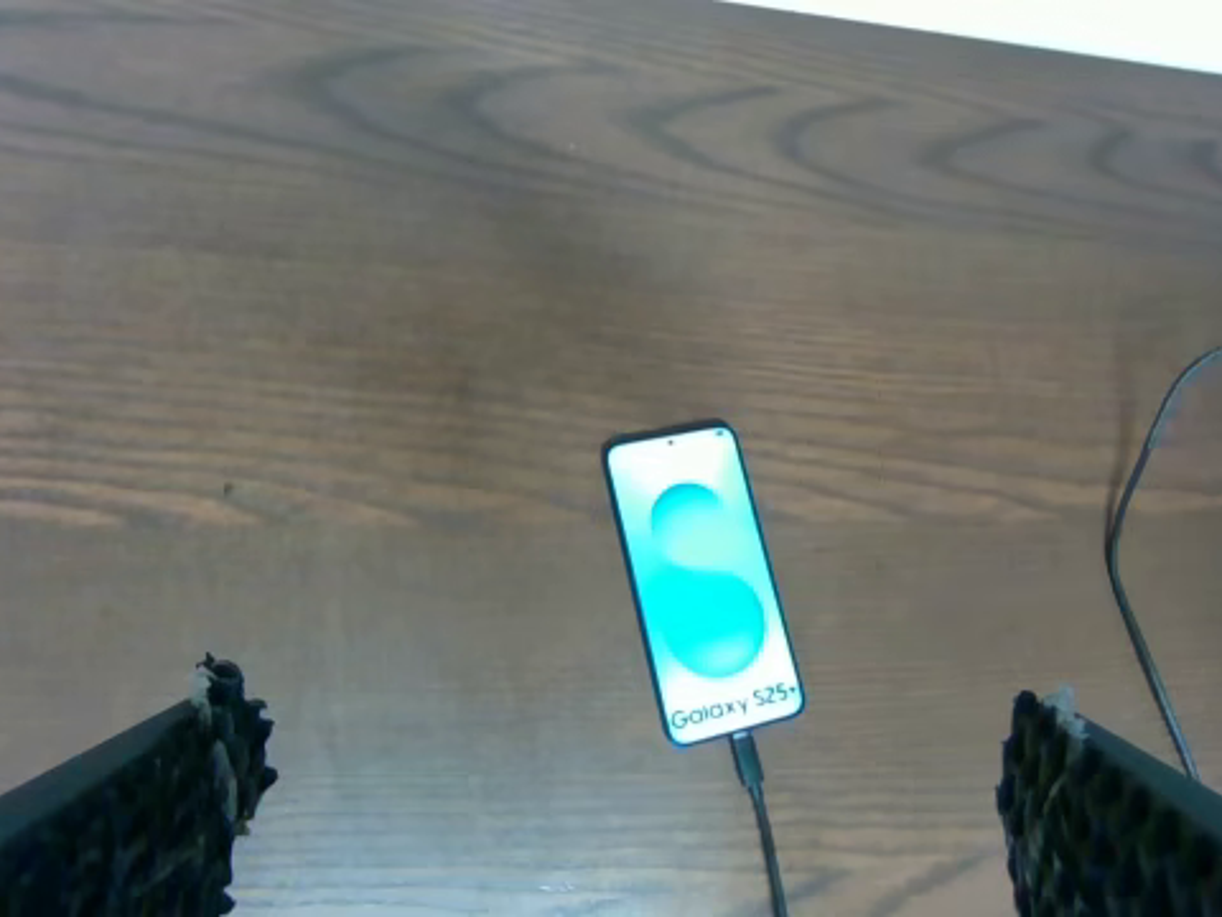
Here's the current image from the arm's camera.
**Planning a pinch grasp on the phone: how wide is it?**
Something like 7.4 cm.

